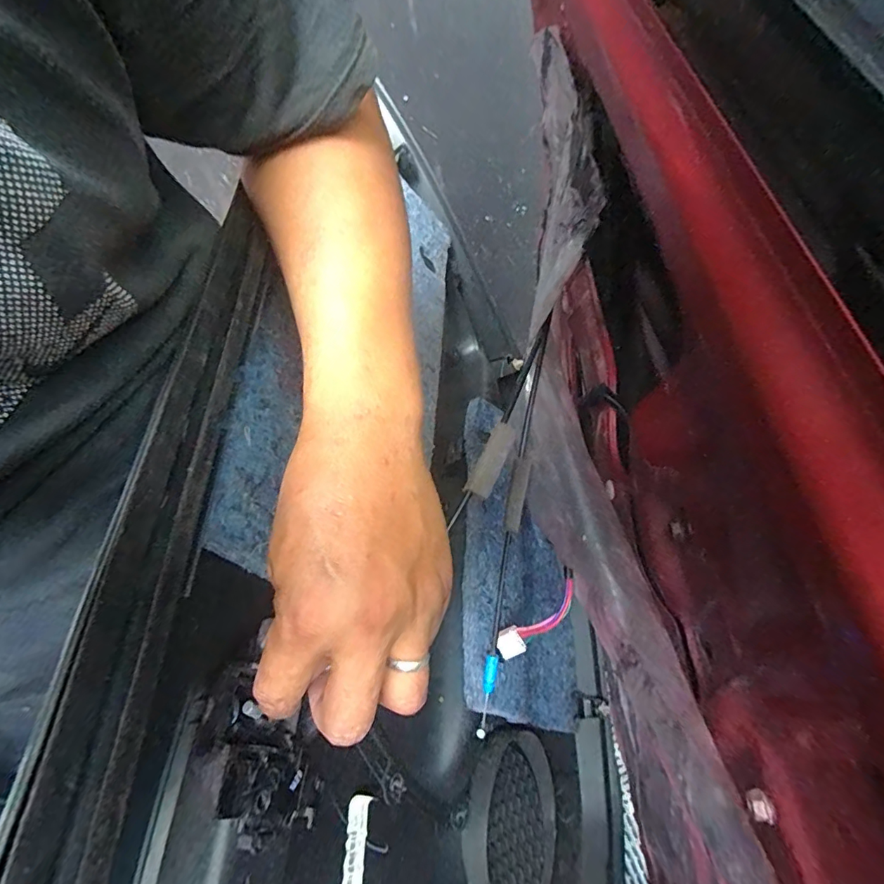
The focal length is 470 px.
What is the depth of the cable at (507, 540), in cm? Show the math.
Edges: (542, 327), (480, 739)
True size ~ 29.0 cm
Apparent size = sqrt((542 - 480)**2 + (739 - 327)**2) = 417 px
Distance from the camera = focal length * true size / apparent size = 470 * 29.0 / 417 = 32.7 cm
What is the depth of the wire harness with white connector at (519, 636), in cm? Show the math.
Edges: (499, 655), (573, 588)
True size ~ 9.1 cm
Apparent size = sqrt((573 - 499)**2 + (655 - 588)**2) = 100 px
Distance from the camera = focal length * true size / apparent size = 470 * 9.1 / 100 = 42.8 cm
